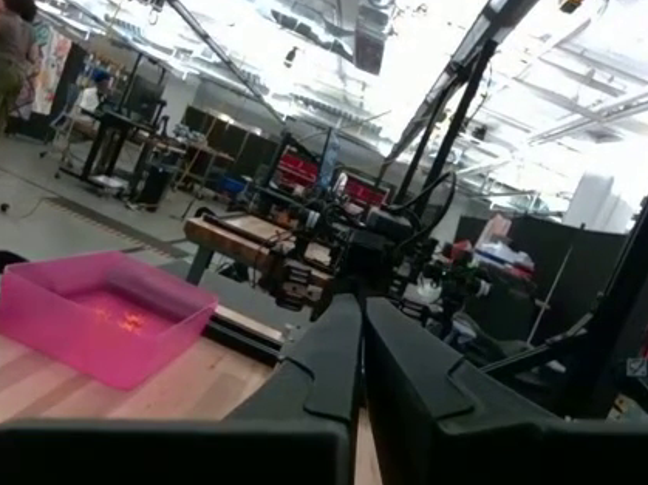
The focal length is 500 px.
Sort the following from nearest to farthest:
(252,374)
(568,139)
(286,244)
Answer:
1. (252,374)
2. (286,244)
3. (568,139)

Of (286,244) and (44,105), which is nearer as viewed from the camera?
(286,244)

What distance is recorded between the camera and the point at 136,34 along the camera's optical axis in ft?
17.972

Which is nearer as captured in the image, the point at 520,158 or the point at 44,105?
the point at 520,158

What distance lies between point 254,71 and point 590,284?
393.8cm

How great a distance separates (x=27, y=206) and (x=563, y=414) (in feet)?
14.743

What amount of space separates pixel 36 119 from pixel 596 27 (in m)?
5.759

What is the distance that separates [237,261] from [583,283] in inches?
115.81

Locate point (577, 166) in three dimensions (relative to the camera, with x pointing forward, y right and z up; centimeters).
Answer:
(497.7, 252.7, 76.4)

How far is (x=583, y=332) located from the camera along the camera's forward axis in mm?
731

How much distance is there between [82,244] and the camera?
3.776 m

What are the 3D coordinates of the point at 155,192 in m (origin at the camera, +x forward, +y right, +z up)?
(5.757, -1.947, 0.581)

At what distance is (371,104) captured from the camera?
5.383 m

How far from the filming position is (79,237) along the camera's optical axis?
12.925 ft

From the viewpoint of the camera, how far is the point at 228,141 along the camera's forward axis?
559.2 centimetres

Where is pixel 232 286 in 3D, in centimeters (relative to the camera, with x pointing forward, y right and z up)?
(173.6, -31.6, -15.2)

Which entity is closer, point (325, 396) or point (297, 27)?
point (325, 396)

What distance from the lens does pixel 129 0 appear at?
5.388 m

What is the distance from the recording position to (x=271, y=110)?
18.269ft

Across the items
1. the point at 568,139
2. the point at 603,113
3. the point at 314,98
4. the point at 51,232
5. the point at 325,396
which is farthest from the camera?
the point at 314,98

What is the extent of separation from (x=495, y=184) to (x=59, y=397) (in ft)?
17.243

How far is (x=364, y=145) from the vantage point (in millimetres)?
5509

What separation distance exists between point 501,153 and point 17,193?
4624 mm
